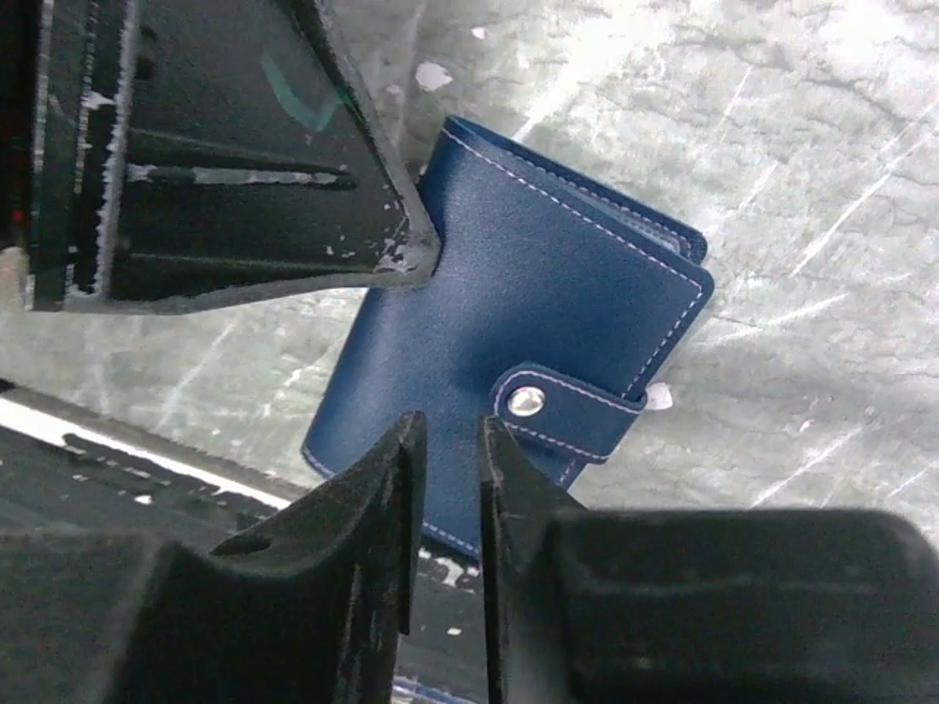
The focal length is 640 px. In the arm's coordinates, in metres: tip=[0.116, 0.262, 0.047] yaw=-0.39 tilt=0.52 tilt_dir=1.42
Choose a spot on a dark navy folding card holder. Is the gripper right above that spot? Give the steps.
Dark navy folding card holder: at (543, 323)
Spot straight below the gripper: (466, 387)
Gap right in the picture ≈ 0.020 m
Gap up in the picture ≈ 0.018 m
Picture right, in the arm's axes = (cos(yaw), sin(yaw)) = (cos(-0.39), sin(-0.39)) = (0.925, -0.380)
Picture up, in the arm's axes = (-sin(yaw), cos(yaw)) = (0.380, 0.925)
Move = gap right × picture right + gap up × picture up = 0.020 × (0.925, -0.380) + 0.018 × (0.380, 0.925) = (0.025, 0.009) m
Target = tip + move = (0.116, 0.262) + (0.025, 0.009) = (0.141, 0.271) m
Distance to move = √(0.025² + 0.009²) = 0.027 m
Lined up (within 0.02 m)? 0.027 ≥ 0.02, so no
